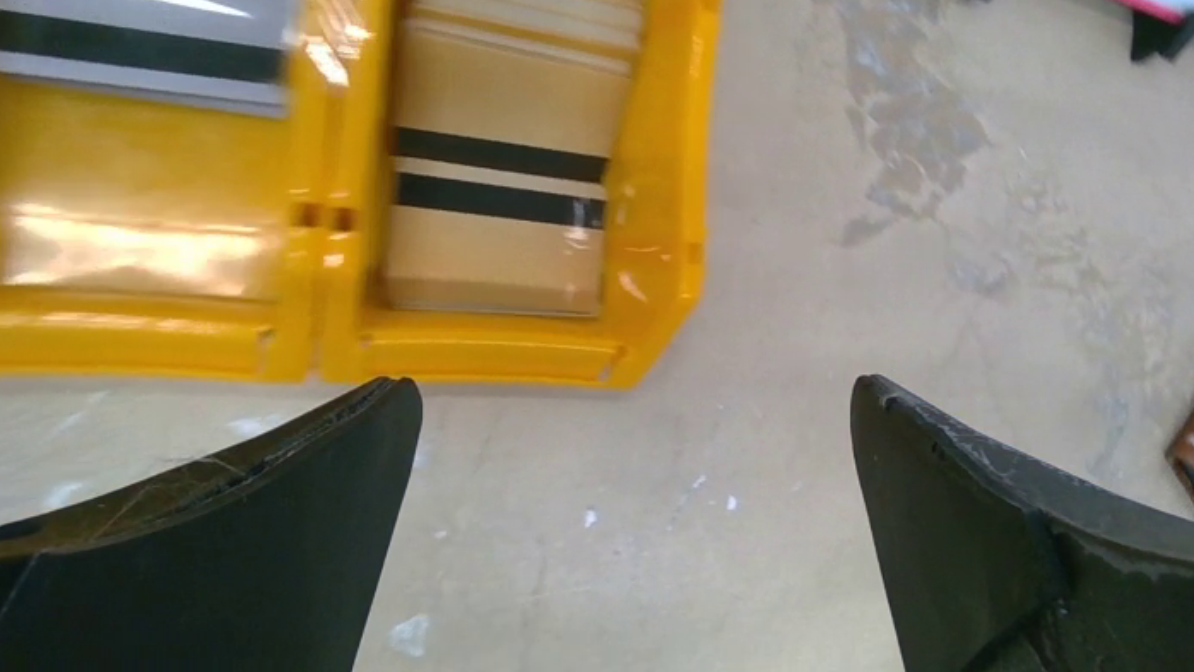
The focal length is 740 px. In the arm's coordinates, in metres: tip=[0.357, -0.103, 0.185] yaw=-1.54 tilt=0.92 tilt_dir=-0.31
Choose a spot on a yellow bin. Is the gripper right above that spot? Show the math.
Yellow bin: pixel (158, 231)
Where the gripper would land: (501, 343)
Gap right in the image ≈ -0.113 m
Gap up in the image ≈ 0.039 m
Image right, in the arm's axes = (cos(yaw), sin(yaw)) = (cos(-1.54), sin(-1.54)) = (0.031, -1.000)
Image up, in the arm's axes = (-sin(yaw), cos(yaw)) = (1.000, 0.031)
Move = gap right × image right + gap up × image up = -0.113 × (0.031, -1.000) + 0.039 × (1.000, 0.031) = (0.035, 0.114) m
Goal = tip + move = (0.357, -0.103) + (0.035, 0.114) = (0.392, 0.011) m
Distance to move = √(0.035² + 0.114²) = 0.119 m
Lined up (within 0.02 m)? 0.119 ≥ 0.02, so no
